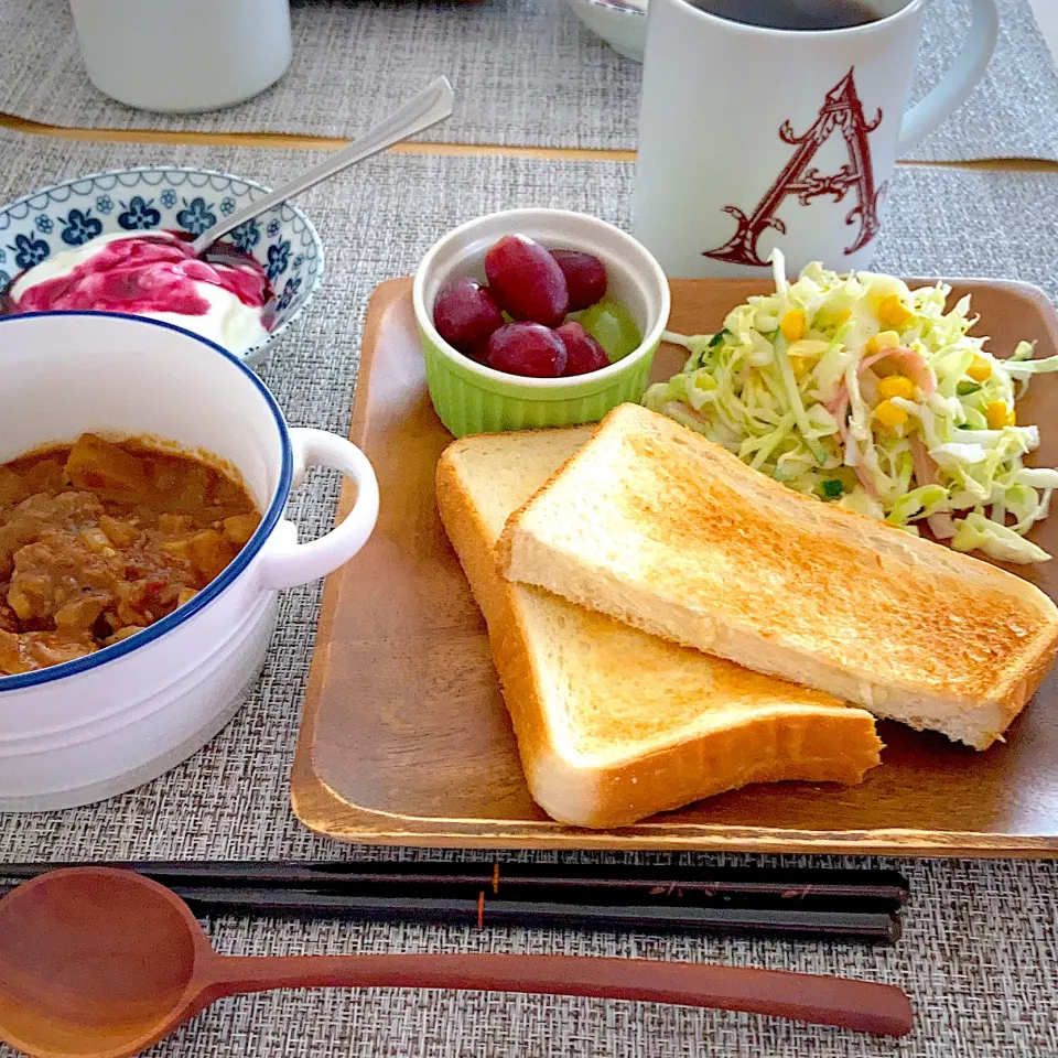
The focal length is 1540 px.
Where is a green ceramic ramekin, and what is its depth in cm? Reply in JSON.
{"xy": [514, 392], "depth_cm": 43.0}
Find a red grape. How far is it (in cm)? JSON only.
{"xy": [527, 281], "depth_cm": 43.4}
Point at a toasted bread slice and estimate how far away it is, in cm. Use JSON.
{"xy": [623, 676], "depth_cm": 39.6}
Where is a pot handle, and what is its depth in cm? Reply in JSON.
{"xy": [335, 541], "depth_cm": 35.0}
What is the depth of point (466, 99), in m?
0.60
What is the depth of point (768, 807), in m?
0.37
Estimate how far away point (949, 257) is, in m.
0.53
